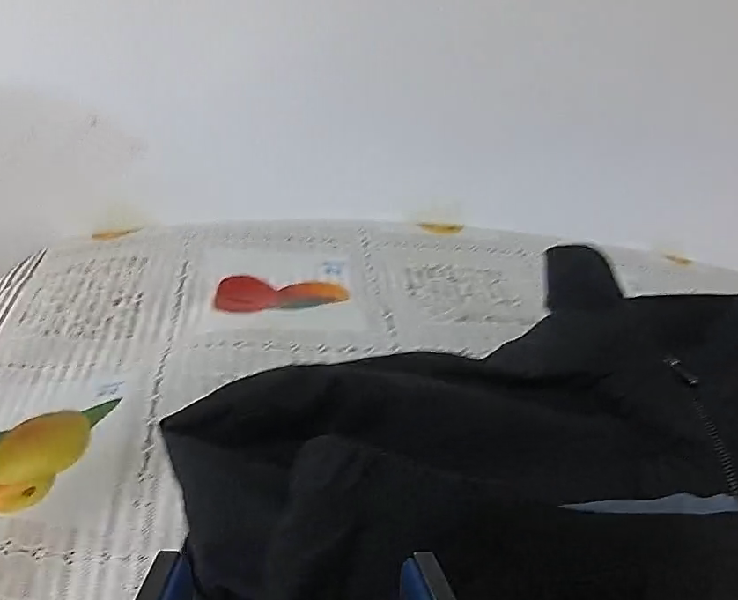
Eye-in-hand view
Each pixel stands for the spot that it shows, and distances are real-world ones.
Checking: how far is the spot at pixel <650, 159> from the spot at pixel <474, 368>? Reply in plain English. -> Around 324 mm.
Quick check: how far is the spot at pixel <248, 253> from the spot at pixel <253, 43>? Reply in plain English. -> Straight line: 151 mm.
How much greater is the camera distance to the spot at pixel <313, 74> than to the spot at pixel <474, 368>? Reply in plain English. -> My estimate is 123 mm.
